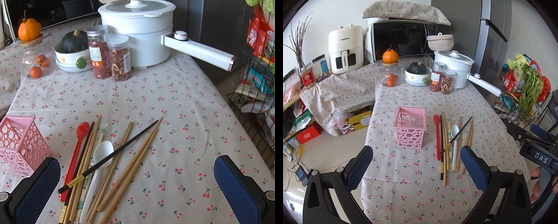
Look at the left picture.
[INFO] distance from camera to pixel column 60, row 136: 373 millimeters
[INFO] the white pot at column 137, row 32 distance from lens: 453 millimeters
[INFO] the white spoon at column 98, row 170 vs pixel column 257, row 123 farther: Pixel column 257, row 123
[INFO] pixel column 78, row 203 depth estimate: 264 millimeters
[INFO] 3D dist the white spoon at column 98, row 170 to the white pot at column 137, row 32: 356 millimeters
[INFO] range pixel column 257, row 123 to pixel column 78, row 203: 545 millimeters
